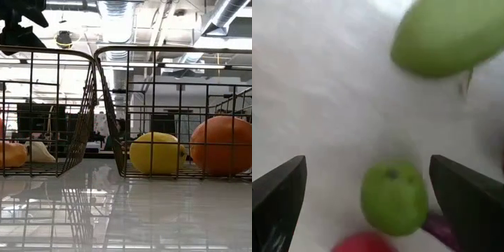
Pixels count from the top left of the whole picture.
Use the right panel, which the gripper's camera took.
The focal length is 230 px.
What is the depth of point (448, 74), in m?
0.114
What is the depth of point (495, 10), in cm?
9.1
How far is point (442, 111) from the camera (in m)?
0.147
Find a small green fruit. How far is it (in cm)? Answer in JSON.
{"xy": [393, 198], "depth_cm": 13.2}
